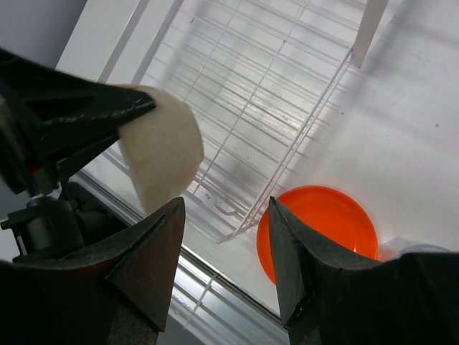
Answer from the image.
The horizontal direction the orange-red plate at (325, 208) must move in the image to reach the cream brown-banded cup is left.
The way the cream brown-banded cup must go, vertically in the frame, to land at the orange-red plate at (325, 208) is down.
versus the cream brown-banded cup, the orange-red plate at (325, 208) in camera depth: farther
